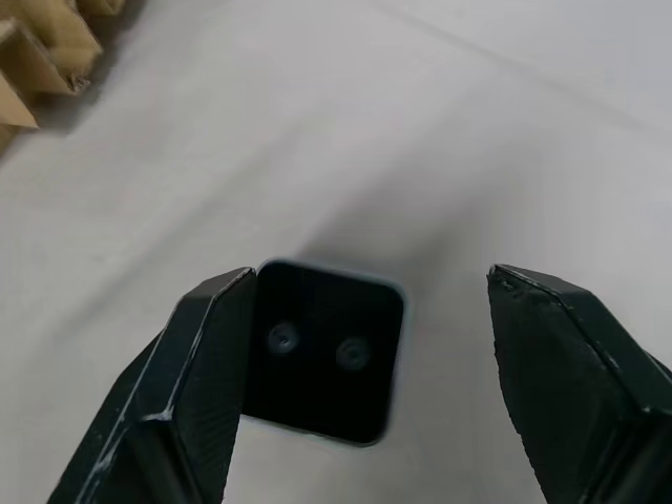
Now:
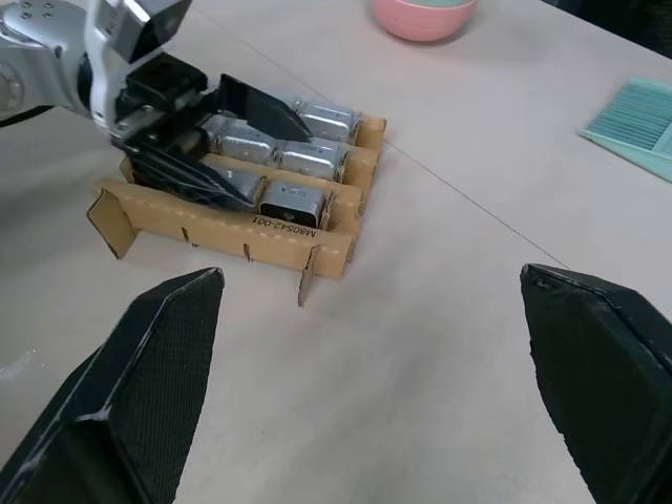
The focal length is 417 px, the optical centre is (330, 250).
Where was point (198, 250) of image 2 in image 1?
out of view
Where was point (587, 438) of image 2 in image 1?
on the gripper
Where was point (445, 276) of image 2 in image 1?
[282, 119]
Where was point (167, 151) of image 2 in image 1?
out of view
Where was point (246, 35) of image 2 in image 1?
out of view
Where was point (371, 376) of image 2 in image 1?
[102, 306]
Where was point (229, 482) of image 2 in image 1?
out of view
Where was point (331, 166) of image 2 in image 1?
out of view
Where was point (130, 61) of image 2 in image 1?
out of view
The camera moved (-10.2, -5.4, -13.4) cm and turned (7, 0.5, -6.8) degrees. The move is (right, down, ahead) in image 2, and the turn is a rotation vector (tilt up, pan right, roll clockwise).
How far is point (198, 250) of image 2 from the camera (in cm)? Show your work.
Same point in image 1: out of view, so can't triangulate
Depth by eye ~ 30.5 cm
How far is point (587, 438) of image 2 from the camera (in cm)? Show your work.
Same point in image 1: it moves with the camera, so can't triangulate
Depth by eye ~ 7.3 cm
